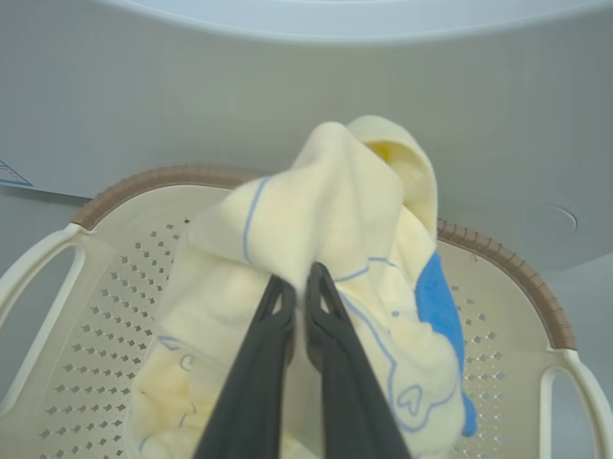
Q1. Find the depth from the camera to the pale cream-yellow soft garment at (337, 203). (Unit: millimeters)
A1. 105 millimeters.

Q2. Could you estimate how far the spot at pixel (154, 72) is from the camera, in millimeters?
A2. 161 millimeters.

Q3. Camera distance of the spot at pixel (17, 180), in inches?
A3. 12.1 inches.

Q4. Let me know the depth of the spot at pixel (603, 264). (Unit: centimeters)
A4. 38.0 centimeters.

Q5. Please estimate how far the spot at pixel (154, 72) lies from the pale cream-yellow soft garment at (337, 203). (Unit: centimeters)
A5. 12.2 centimeters.

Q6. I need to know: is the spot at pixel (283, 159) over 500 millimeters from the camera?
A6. No.

